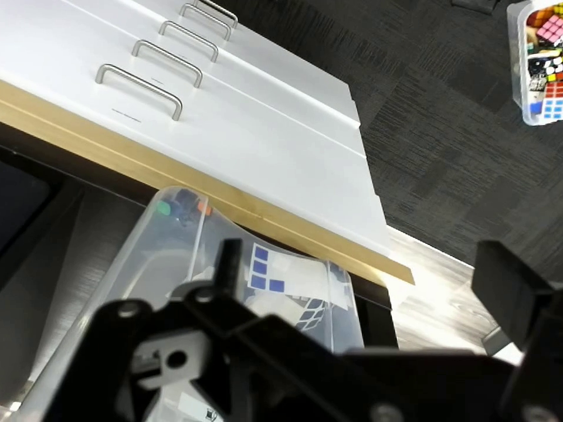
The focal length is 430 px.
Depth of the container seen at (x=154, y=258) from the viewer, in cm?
Around 34.9 centimetres.
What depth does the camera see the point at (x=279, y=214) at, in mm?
It's roughly 515 millimetres from the lens.
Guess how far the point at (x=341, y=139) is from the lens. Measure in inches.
It's 32.6 inches away.
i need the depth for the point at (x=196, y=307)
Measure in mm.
Roughly 110 millimetres from the viewpoint.
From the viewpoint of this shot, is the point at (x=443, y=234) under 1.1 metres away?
no
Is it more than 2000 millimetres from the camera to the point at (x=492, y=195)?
no
